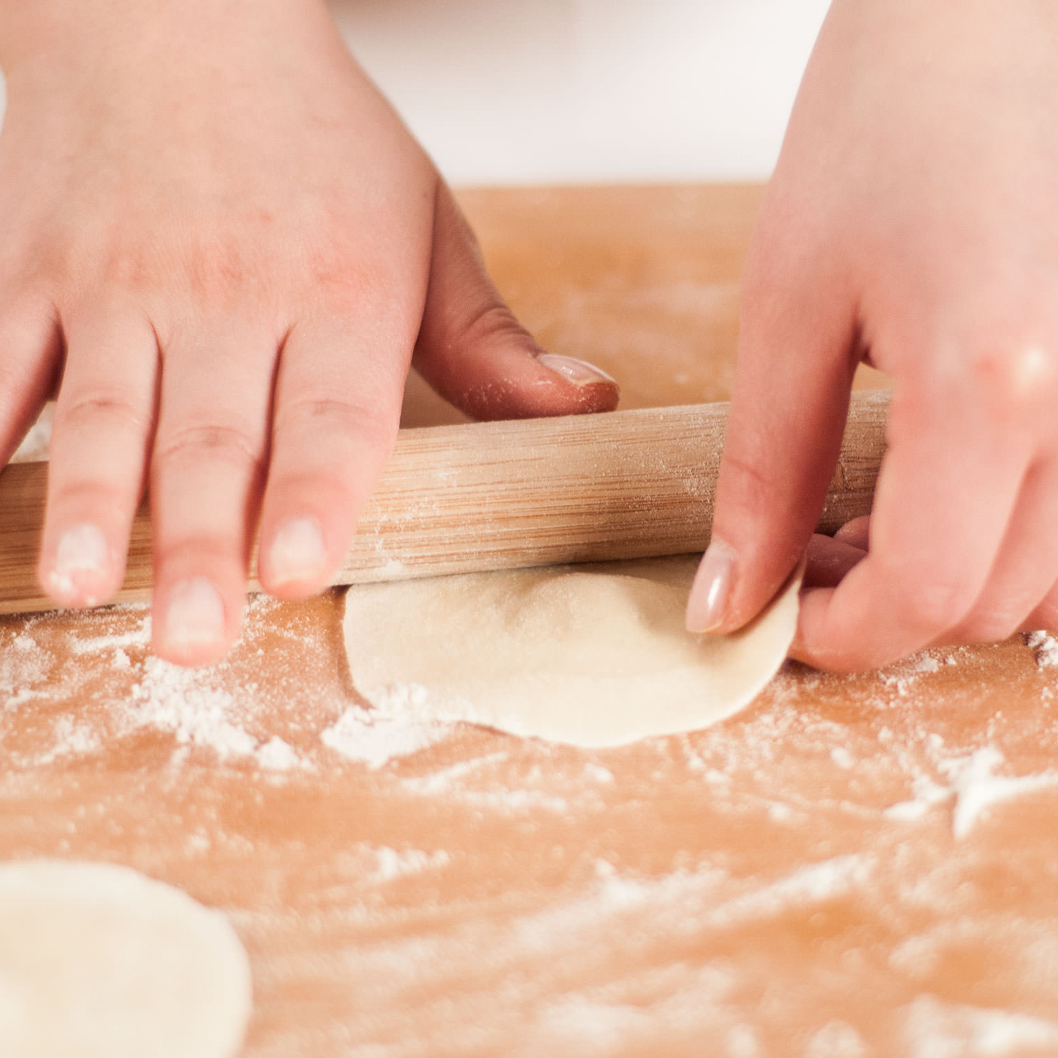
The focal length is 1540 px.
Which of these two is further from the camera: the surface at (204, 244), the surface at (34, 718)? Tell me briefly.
The more distant is the surface at (204, 244).

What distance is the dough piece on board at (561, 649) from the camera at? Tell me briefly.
Estimated at 10 in.

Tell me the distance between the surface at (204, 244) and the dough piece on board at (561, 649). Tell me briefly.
It's about 4 in.

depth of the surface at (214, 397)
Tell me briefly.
Roughly 10 in.

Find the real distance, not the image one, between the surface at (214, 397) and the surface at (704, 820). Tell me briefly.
I'd say 4 in.

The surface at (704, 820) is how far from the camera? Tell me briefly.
Close to 9 in.

